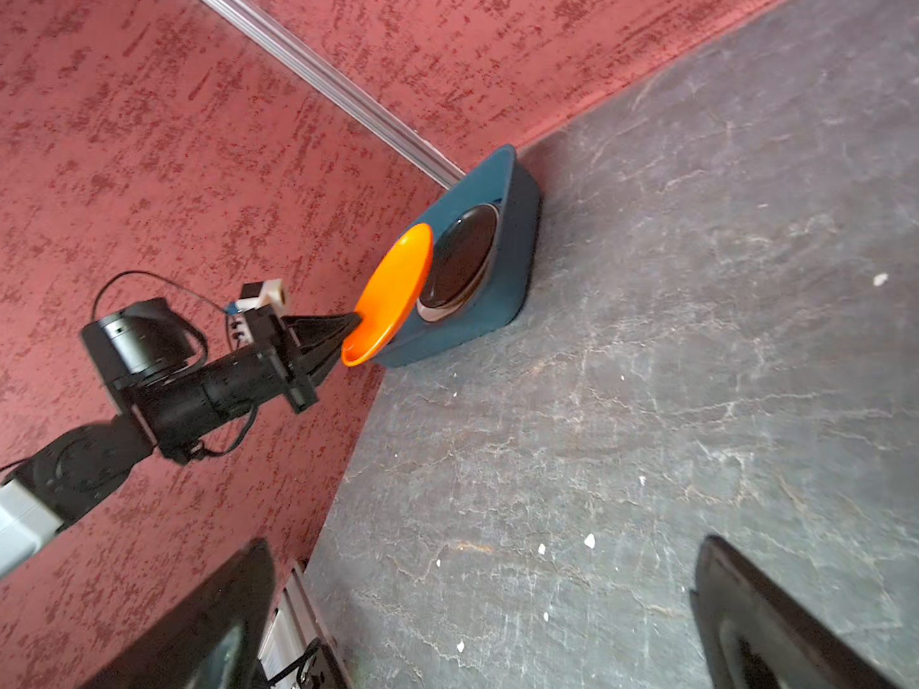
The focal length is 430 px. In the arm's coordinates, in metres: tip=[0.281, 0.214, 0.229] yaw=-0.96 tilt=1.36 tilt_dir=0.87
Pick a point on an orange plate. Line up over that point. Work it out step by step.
Orange plate: at (392, 290)
Spot straight below the gripper: (842, 667)
Error right in the picture ≈ -0.200 m
Error up in the picture ≈ 0.301 m
Picture right, in the arm's axes = (cos(yaw), sin(yaw)) = (cos(-0.96), sin(-0.96)) = (0.574, -0.819)
Picture up, in the arm's axes = (-sin(yaw), cos(yaw)) = (0.819, 0.574)
Move = error right × picture right + error up × picture up = -0.200 × (0.574, -0.819) + 0.301 × (0.819, 0.574) = (0.132, 0.337) m
Target = tip + move = (0.281, 0.214) + (0.132, 0.337) = (0.413, 0.551) m
Distance to move = √(0.132² + 0.337²) = 0.362 m
Lined up to begin with (within 0.02 m)? 0.362 ≥ 0.02, so no
